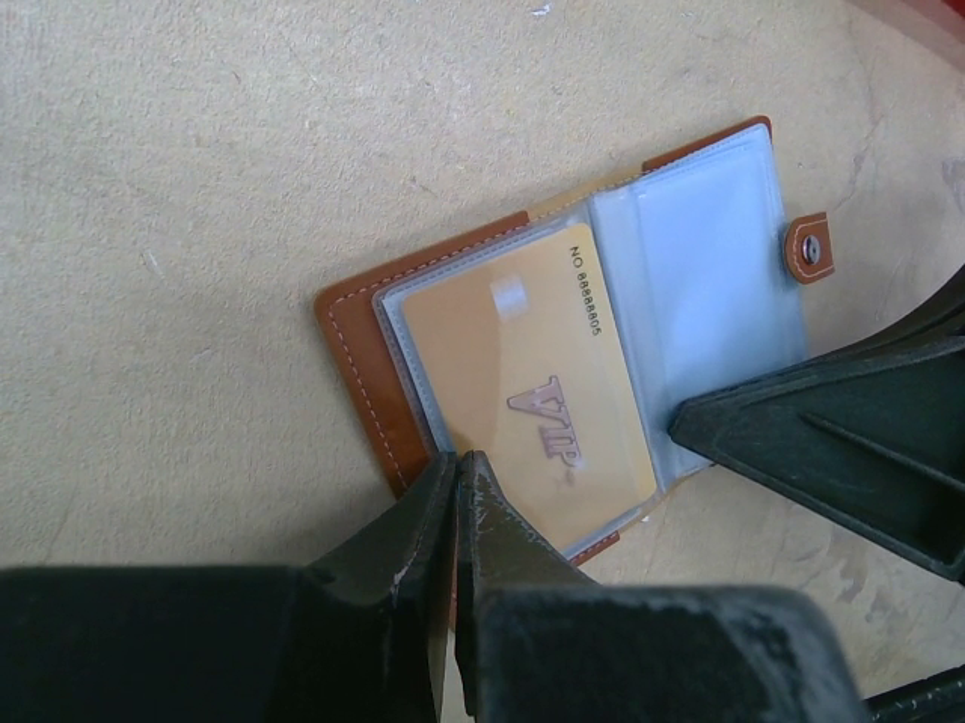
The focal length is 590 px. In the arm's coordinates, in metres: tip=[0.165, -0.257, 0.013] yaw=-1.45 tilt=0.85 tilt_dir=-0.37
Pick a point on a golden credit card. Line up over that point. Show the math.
Golden credit card: pixel (520, 375)
Where the gripper would land: (444, 457)
Error right in the image ≈ 0.017 m
Error up in the image ≈ 0.022 m
Image right, in the arm's axes = (cos(yaw), sin(yaw)) = (cos(-1.45), sin(-1.45)) = (0.121, -0.993)
Image up, in the arm's axes = (-sin(yaw), cos(yaw)) = (0.993, 0.121)
Move = error right × image right + error up × image up = 0.017 × (0.121, -0.993) + 0.022 × (0.993, 0.121) = (0.024, -0.014) m
New position = tip + move = (0.165, -0.257) + (0.024, -0.014) = (0.189, -0.271) m
Length of the move = √(0.024² + (-0.014)²) = 0.028 m
Already lined up (within 0.02 m)? 0.028 ≥ 0.02, so no
